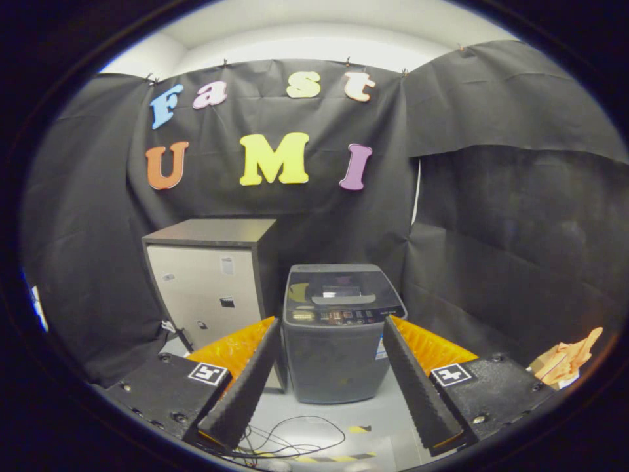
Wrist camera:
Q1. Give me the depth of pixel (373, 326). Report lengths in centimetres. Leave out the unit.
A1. 58.9

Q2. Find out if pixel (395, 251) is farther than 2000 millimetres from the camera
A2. no

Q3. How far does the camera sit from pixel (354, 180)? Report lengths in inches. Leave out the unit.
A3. 44.8

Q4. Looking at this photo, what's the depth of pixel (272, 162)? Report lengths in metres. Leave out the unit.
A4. 1.037

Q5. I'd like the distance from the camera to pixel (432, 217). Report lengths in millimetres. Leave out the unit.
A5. 987

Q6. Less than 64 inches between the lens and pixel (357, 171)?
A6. yes

